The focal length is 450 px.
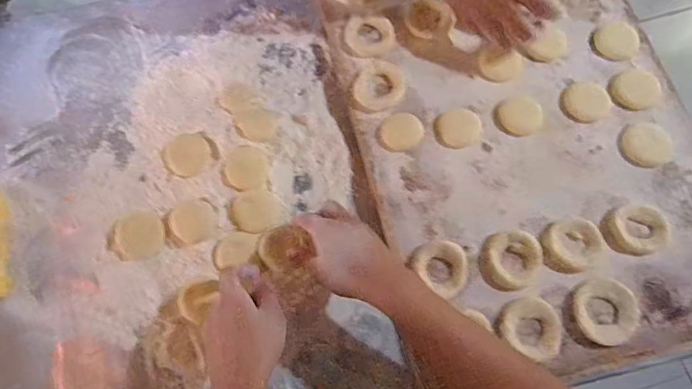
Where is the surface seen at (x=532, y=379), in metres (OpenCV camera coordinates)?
(0.167, 0.168, 0.413)

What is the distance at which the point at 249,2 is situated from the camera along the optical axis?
2.151 ft

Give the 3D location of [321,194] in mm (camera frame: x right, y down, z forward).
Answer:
(-33, 0, 576)

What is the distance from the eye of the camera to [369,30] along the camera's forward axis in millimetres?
629

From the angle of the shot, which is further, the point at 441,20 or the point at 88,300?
the point at 441,20

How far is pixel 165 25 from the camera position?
63.8 cm

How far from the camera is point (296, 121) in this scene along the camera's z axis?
60.2cm

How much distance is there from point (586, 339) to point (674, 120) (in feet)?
1.040

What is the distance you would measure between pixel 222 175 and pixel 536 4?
0.434 meters

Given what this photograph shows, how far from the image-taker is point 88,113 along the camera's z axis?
1.947ft

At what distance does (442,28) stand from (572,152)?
0.765ft

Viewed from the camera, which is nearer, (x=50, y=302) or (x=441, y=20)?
(x=50, y=302)

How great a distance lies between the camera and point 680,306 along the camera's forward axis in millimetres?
538

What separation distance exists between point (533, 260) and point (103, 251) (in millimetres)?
510

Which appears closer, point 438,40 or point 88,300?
point 88,300

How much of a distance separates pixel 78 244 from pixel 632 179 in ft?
2.268

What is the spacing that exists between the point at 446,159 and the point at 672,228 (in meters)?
0.278

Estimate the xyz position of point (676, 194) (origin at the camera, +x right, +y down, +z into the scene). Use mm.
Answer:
(407, 1, 587)

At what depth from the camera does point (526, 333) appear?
50.9 cm

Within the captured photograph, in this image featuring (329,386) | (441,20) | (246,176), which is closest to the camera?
(329,386)

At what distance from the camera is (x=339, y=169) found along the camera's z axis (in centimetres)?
58.5

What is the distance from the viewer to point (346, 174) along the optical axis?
1.908 feet

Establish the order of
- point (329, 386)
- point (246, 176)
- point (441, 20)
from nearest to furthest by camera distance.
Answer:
1. point (329, 386)
2. point (246, 176)
3. point (441, 20)
